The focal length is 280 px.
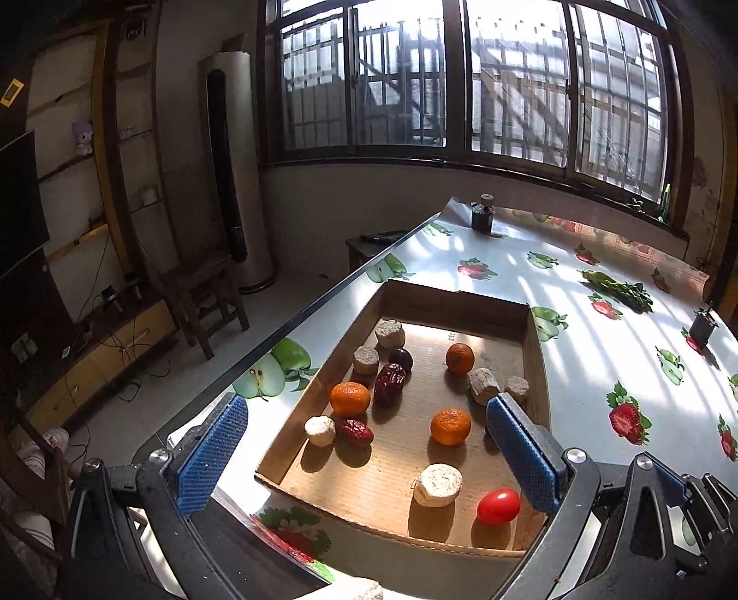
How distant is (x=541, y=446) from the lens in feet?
0.22

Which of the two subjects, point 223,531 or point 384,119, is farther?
point 384,119

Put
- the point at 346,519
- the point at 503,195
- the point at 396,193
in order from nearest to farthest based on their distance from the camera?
the point at 346,519
the point at 503,195
the point at 396,193

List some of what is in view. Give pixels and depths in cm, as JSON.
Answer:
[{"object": "shallow cardboard tray", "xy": [456, 295], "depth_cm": 36.1}, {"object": "red tomato", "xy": [498, 507], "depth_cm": 14.6}, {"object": "dark plum", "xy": [400, 357], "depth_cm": 28.6}]

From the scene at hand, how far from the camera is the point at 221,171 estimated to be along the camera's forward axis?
1461 mm

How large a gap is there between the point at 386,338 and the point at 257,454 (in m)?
0.18

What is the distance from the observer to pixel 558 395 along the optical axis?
253mm

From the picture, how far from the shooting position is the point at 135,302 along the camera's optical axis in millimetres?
1215

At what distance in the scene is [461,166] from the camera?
1217mm

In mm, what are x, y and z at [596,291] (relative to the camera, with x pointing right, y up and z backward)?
(459, 39, -432)

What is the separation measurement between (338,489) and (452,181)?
1407 millimetres

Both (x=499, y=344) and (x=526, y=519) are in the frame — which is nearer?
(x=526, y=519)

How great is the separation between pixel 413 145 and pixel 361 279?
1.35 m

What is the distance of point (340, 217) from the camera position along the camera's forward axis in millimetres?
1700

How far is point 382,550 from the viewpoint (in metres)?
0.15

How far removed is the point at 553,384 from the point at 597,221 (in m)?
1.24

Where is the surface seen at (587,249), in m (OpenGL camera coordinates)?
(0.587, 0.163, -0.576)

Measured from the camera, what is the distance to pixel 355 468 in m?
0.21
